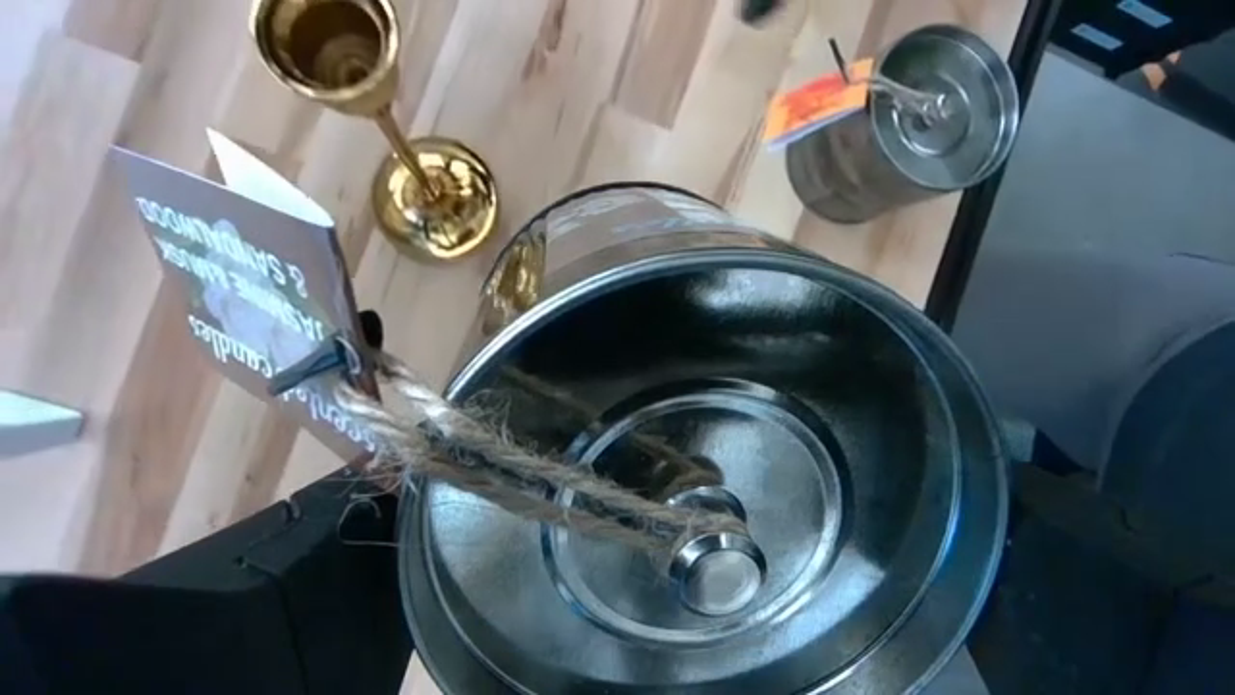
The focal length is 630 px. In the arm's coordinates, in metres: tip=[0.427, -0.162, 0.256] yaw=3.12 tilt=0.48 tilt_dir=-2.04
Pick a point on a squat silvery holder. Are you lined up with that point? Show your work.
Squat silvery holder: pixel (714, 485)
Where the gripper would land: (679, 462)
Gap right in the picture ≈ -0.006 m (as if seen from straight overhead; perspective puts the point's pixel right of the landing spot)
Gap up in the picture ≈ 0.000 m
Picture right, in the arm's axes = (cos(yaw), sin(yaw)) = (cos(3.12), sin(3.12)) = (-1.000, 0.022)
Picture up, in the arm's axes = (-sin(yaw), cos(yaw)) = (-0.022, -1.000)
Move = gap right × picture right + gap up × picture up = -0.006 × (-1.000, 0.022) + 0.000 × (-0.022, -1.000) = (0.006, 0.000) m
Target = tip + move = (0.427, -0.162) + (0.006, 0.000) = (0.433, -0.162) m
Distance to move = √(0.006² + 0.000²) = 0.006 m
Lined up (within 0.02 m)? 0.006 < 0.02, so yes
